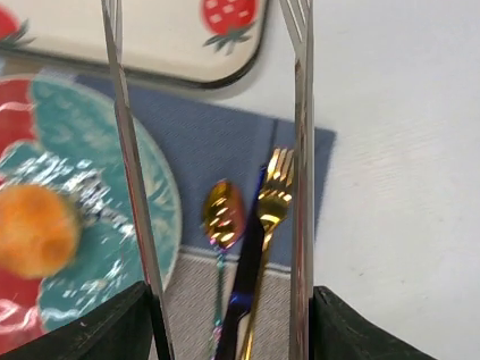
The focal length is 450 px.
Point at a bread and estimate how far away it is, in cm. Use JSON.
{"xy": [30, 224], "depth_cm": 30.1}
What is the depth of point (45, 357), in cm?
8.5
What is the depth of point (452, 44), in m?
0.364
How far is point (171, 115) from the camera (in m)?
0.345
